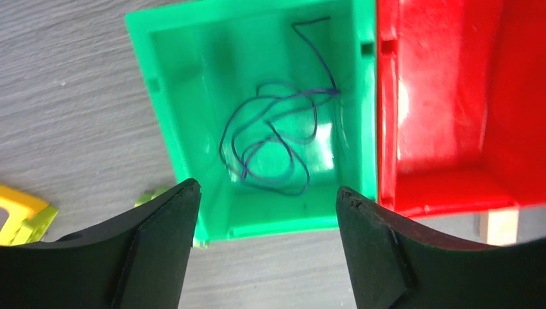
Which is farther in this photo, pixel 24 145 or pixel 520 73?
pixel 24 145

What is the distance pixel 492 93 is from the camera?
210 millimetres

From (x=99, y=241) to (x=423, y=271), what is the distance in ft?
0.250

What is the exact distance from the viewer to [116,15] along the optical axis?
0.204m

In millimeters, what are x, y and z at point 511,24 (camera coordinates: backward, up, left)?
(-186, 88, -161)

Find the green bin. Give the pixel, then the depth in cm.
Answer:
(174,129), 15.6 cm

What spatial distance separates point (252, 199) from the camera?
0.824 feet

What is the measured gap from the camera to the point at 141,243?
82mm

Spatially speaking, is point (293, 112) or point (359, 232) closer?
point (359, 232)

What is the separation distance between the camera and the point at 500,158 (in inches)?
8.32

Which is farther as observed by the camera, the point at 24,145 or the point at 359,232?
the point at 24,145

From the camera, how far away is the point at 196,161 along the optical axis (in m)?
0.180

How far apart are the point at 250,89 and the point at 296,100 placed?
1.49 inches

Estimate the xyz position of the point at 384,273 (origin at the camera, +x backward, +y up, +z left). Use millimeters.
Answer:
(-85, -36, -34)

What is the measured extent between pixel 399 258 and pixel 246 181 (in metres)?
0.190

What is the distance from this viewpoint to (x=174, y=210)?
0.110 metres

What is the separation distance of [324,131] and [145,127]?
0.154 meters

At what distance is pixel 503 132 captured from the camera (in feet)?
0.674
